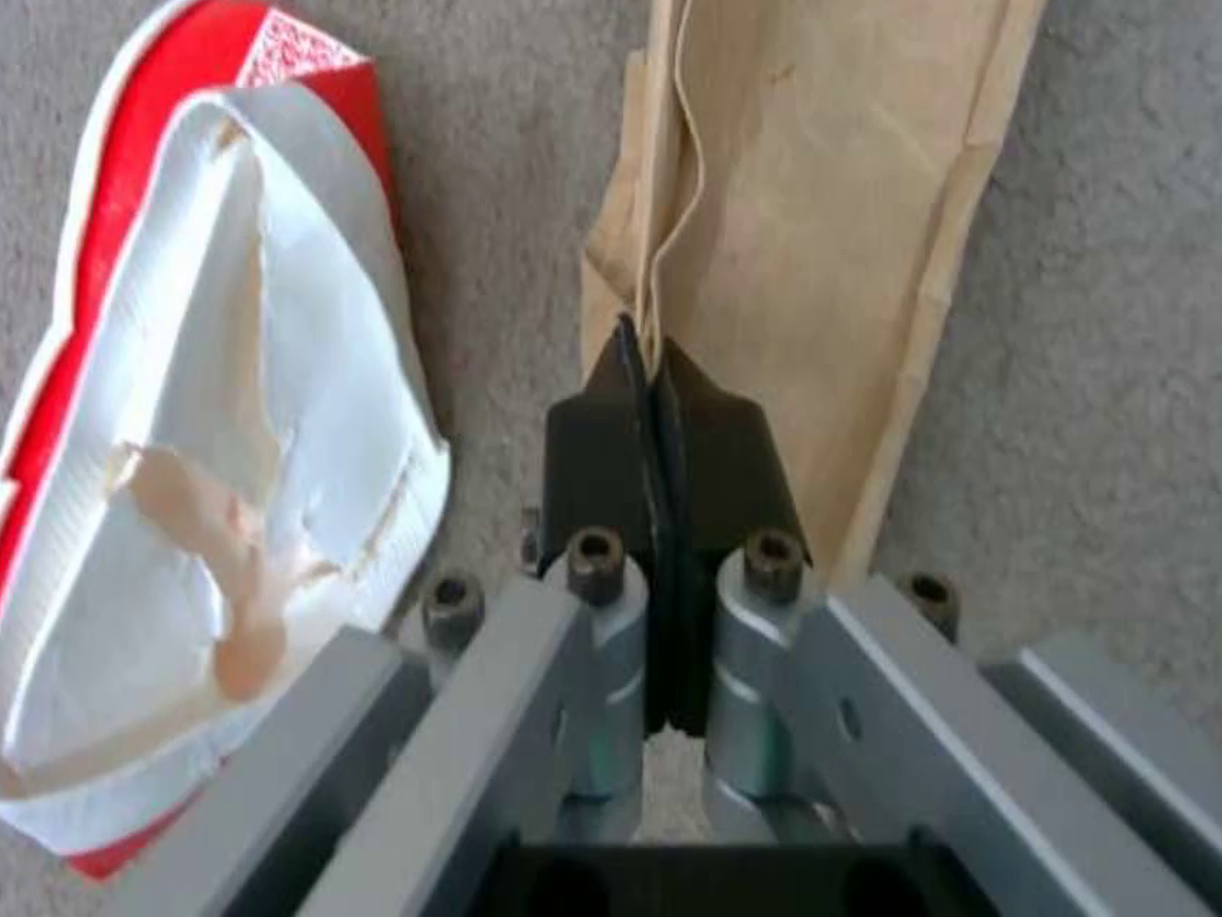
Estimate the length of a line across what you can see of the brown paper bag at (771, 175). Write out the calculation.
Physical size ~ 7.7 cm
Opposite edges: (622, 130), (966, 235)
Size in the image = sqrt((966 - 622)**2 + (235 - 130)**2) = 360 px
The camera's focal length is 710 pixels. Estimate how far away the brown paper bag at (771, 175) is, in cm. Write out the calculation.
Depth = focal length * physical size / size in the image = 710 * 7.7 / 360 = 15.2 cm
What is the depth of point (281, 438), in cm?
14.5
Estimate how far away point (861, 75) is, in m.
0.153
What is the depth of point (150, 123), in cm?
17.1
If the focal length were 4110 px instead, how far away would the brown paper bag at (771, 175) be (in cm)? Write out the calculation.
Depth = focal length * physical size / size in the image = 4110 * 7.7 / 360 = 87.9 cm
